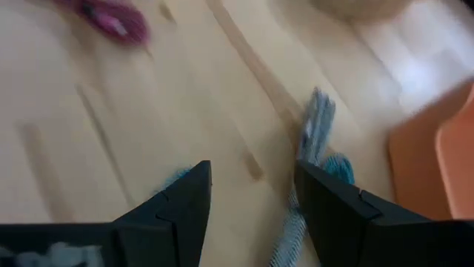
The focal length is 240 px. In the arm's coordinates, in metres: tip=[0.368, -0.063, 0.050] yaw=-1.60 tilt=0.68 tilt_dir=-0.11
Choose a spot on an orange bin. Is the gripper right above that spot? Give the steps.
Orange bin: pixel (432, 140)
Where the gripper would land: (245, 185)
Offset right in the image: about 0.103 m
Offset up in the image: about 0.023 m
Image right, in the arm's axes = (cos(yaw), sin(yaw)) = (cos(-1.60), sin(-1.60)) = (-0.029, -1.000)
Image up, in the arm's axes = (-sin(yaw), cos(yaw)) = (1.000, -0.029)
Move = offset right * image right + offset up * image up = 0.103 * (-0.029, -1.000) + 0.023 * (1.000, -0.029) = (0.020, -0.104) m
Goal = tip + move = (0.368, -0.063) + (0.020, -0.104) = (0.388, -0.167) m
Distance to move = sqrt(0.020^2 + (-0.104)^2) = 0.106 m
Lined up (within 0.02 m)? 0.106 >= 0.02, so no
